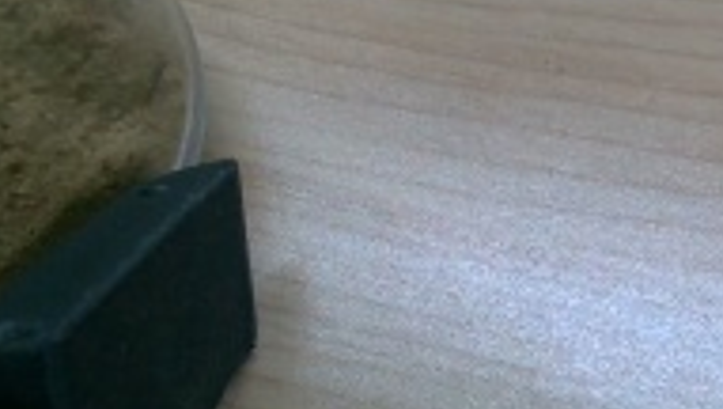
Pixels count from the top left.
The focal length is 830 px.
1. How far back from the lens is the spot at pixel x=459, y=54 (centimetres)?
15.2 centimetres
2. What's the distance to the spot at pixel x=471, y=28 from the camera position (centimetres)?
15.4 centimetres
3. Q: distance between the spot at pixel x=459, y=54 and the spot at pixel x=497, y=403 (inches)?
2.5 inches
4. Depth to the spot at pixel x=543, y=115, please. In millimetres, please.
143 millimetres
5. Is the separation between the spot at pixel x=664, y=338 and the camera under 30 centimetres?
yes
